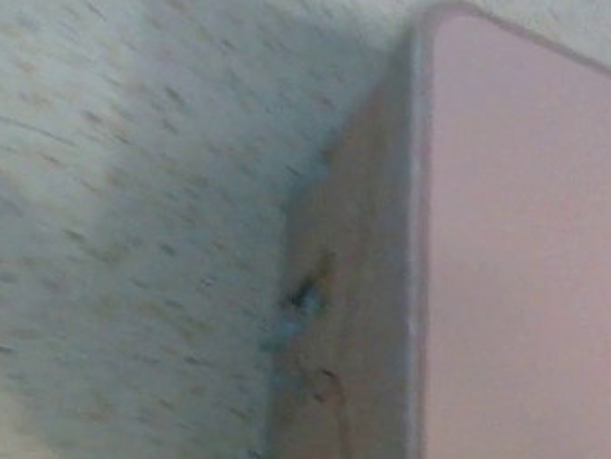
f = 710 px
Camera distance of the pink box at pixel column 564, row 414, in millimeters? 135 mm
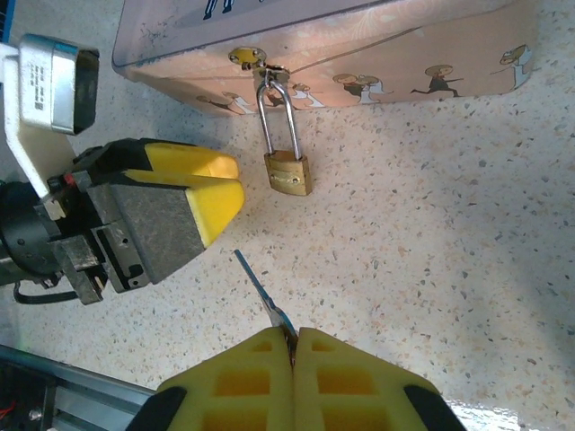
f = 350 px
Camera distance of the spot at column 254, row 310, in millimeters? 244 mm
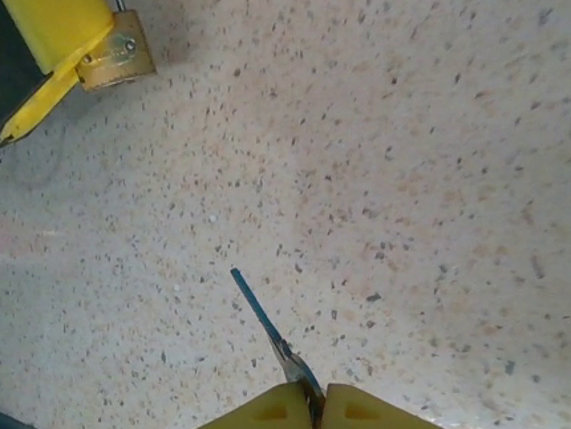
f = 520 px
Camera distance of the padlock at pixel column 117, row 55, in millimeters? 209 mm
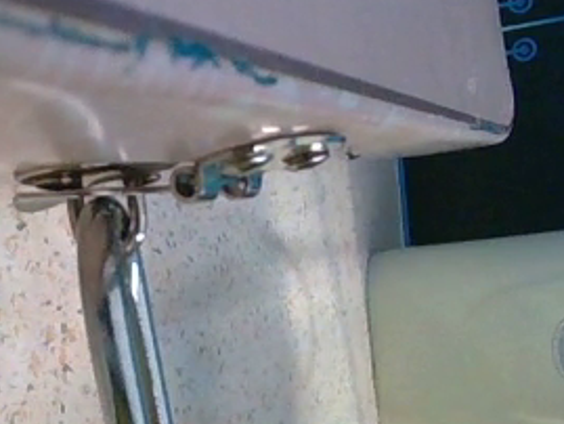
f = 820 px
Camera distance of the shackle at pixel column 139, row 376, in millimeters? 78 mm
